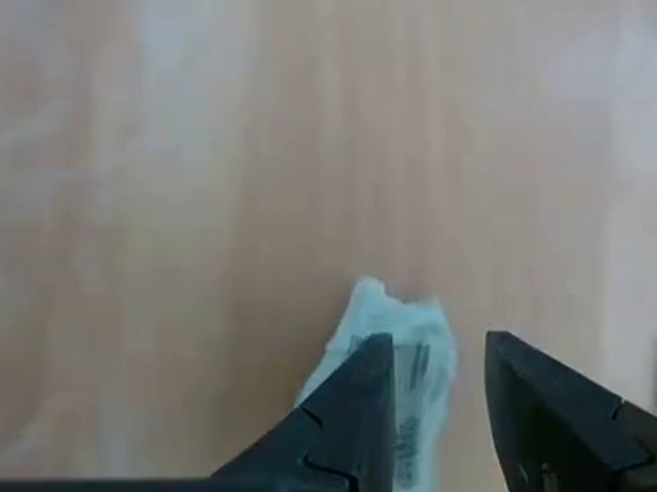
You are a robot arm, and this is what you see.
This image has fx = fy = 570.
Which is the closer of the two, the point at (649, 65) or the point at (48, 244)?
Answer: The point at (48, 244).
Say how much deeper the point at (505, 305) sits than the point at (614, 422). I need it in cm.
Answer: 6.0 cm.
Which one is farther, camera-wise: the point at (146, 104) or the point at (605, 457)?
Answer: The point at (146, 104).
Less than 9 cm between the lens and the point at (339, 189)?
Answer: No.
